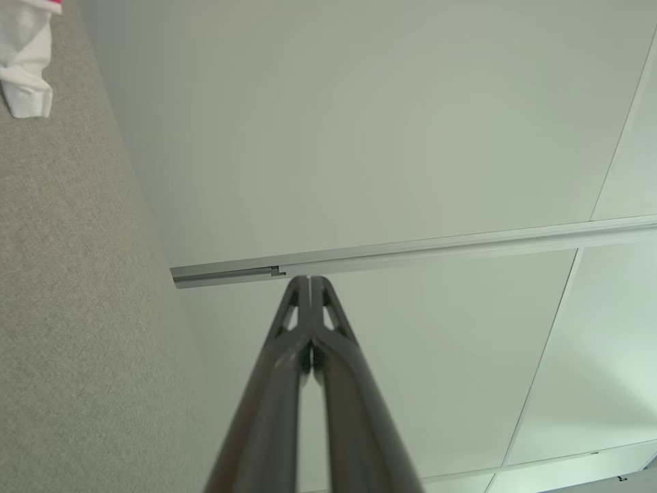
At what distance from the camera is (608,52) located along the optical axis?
64.2 cm

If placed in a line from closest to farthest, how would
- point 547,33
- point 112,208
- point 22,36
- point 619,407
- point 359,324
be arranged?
1. point 22,36
2. point 112,208
3. point 547,33
4. point 359,324
5. point 619,407

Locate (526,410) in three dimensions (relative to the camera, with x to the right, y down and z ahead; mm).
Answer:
(709, 586, 1181)

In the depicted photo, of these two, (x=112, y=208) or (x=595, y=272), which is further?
(x=595, y=272)

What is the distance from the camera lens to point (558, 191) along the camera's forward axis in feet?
2.552

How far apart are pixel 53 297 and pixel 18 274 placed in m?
0.029

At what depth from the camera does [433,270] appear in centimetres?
85.2

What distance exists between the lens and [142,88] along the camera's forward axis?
0.571 metres

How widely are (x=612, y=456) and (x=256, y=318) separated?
1.661 m

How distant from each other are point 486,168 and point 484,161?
17mm

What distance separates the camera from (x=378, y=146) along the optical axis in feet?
2.224

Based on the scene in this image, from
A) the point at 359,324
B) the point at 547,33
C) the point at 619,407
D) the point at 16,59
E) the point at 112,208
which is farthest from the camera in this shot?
the point at 619,407

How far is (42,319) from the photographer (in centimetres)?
19.3

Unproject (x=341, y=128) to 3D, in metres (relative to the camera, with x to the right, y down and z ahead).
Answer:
(0.025, -0.226, 0.651)

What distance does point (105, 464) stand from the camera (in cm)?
22.7

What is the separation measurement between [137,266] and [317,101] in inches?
17.47

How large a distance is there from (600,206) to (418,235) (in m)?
0.444

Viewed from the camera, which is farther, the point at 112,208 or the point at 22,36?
the point at 112,208

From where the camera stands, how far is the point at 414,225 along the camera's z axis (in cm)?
77.5

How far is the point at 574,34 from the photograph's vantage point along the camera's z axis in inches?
24.39

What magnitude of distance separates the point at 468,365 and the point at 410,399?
210 millimetres

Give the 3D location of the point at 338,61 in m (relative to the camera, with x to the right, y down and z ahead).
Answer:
(0.017, -0.323, 0.595)

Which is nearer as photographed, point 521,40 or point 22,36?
point 22,36
